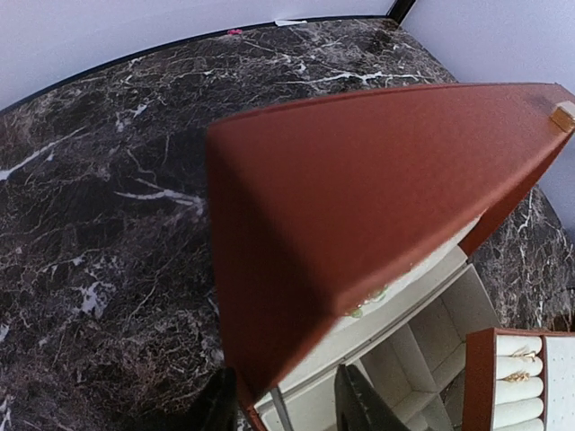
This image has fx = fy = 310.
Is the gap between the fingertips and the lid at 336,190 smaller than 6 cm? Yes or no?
no
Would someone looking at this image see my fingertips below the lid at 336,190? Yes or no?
yes
